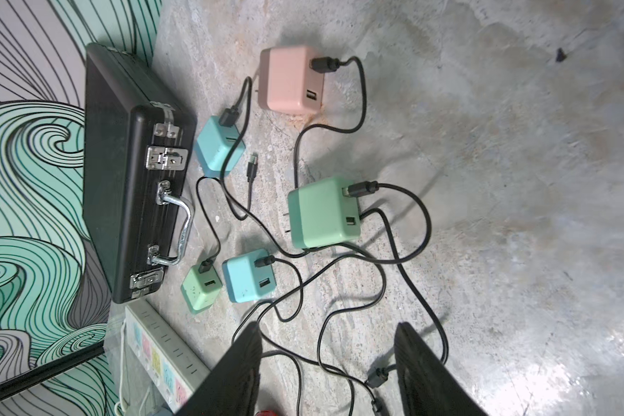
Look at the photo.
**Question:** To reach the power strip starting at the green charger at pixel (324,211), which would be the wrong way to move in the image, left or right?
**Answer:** right

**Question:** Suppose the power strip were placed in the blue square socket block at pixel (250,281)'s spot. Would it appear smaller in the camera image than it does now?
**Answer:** no

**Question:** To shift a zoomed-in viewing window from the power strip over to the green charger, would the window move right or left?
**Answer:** right

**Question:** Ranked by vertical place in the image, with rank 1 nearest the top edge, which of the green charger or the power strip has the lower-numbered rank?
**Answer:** the green charger

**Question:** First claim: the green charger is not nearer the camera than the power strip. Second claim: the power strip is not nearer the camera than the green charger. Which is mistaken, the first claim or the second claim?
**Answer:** the first claim

